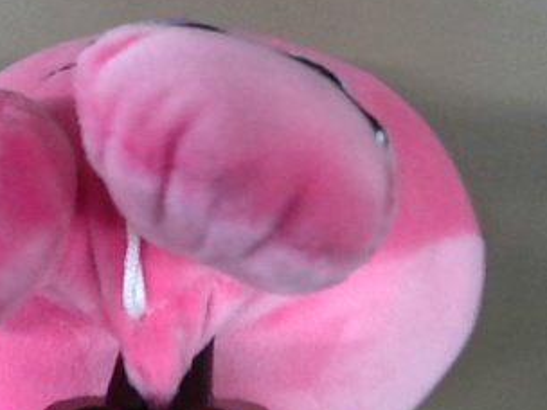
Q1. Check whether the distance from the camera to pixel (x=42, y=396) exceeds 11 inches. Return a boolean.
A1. False

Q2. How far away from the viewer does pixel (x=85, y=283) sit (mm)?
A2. Around 149 millimeters

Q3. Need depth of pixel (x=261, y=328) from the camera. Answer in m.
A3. Around 0.159 meters

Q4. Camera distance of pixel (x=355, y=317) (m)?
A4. Around 0.170 meters

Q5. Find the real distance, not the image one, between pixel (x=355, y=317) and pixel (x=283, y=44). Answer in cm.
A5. Around 14.5 centimeters

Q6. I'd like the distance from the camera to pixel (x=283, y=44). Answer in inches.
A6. Around 11.0 inches

